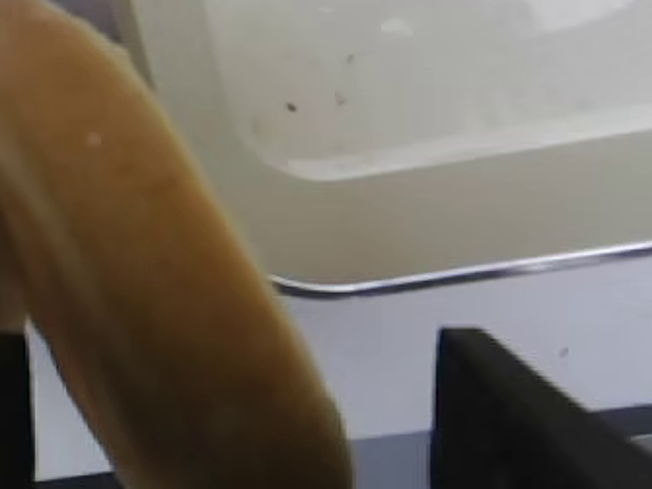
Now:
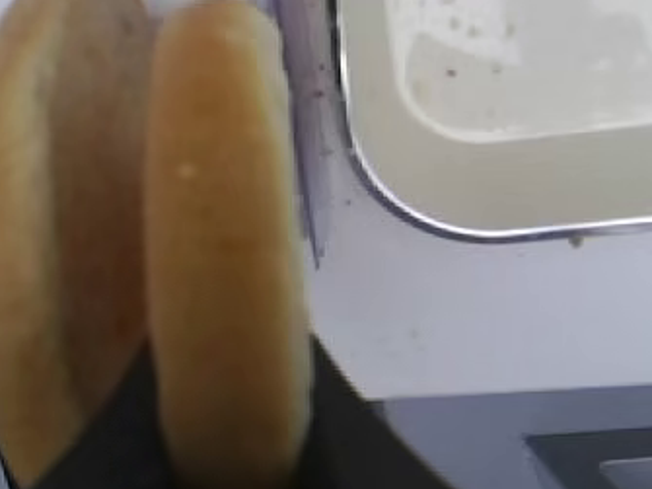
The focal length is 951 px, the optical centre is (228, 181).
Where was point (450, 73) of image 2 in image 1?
[290, 107]
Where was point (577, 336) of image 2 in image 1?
hidden
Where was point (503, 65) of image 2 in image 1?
[345, 97]
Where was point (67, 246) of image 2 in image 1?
out of view
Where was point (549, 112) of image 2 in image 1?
[400, 144]
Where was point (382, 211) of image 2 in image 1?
hidden
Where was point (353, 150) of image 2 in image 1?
hidden
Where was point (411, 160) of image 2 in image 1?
[252, 207]
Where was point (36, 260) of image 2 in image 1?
out of view
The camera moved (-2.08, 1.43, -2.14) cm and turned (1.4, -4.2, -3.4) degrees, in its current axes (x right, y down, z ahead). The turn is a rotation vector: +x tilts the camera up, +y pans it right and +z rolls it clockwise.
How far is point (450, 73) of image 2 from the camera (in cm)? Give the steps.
Match in image 1: (290, 107)
Lens distortion: small
With the camera's turn undone = (290, 107) rotated by (-1.4, 4.2, 3.4) degrees = (364, 136)
Disparity in x = 364 - 450 = -86 px
Pixels from centre = 364 - 228 = 136 px
Depth = (focal length * move right - pixels from centre * move ahead) / disparity = (951 * (-2.08) - 136 * (-2.14)) / (-86) = (-1978.08 - (-291.04)) / (-86) = -1687.04 / (-86) = 19.6 cm
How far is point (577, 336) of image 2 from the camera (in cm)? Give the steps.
Match in image 1: hidden, so can't triangulate
Estimated depth ≈ 22.9 cm
